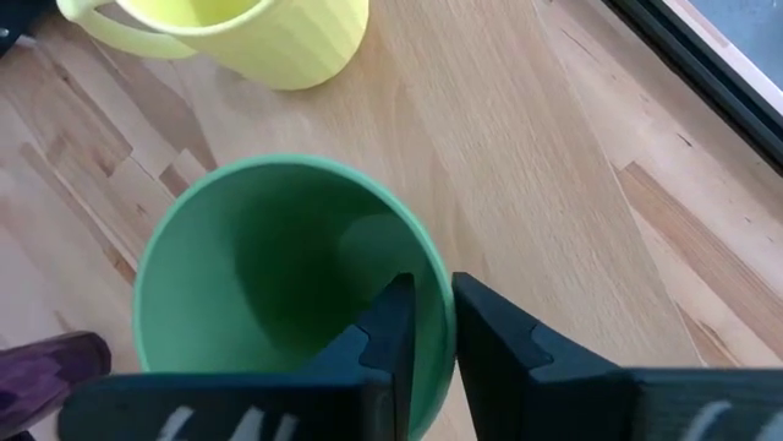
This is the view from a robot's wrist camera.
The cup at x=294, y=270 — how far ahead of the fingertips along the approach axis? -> The cup at x=294, y=270: 5.2 centimeters.
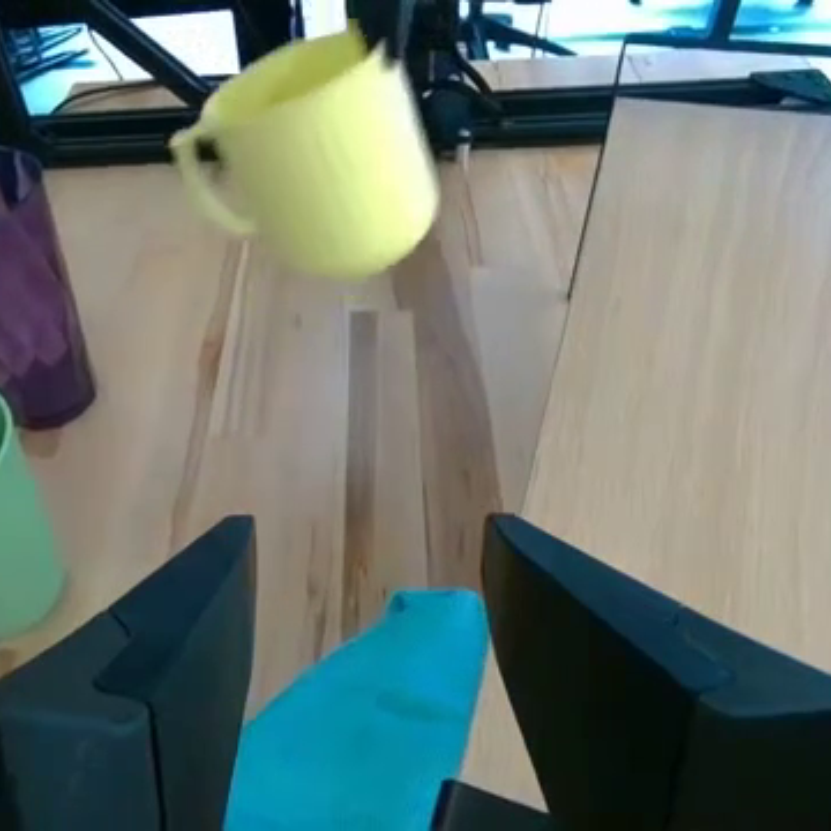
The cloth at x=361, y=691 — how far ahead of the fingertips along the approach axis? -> The cloth at x=361, y=691: 16.0 centimeters.
